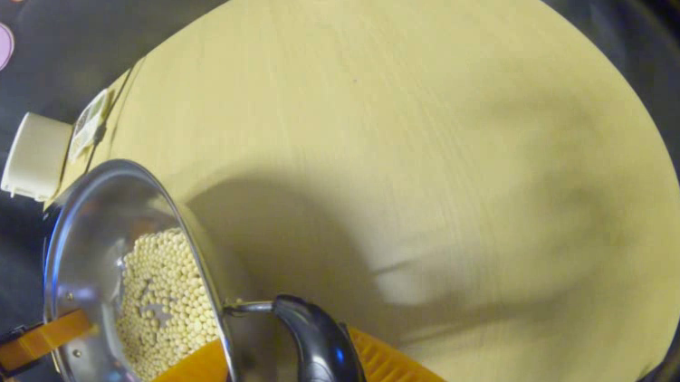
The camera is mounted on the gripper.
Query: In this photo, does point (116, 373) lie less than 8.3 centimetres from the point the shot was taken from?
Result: Nope.
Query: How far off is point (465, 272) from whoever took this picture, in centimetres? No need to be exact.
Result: 14 centimetres.
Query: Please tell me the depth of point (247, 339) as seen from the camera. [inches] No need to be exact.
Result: 4 inches.
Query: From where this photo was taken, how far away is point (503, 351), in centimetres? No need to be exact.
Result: 12 centimetres.
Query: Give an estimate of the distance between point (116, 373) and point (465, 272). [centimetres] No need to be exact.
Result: 32 centimetres.
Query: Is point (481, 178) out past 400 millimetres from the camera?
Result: Nope.
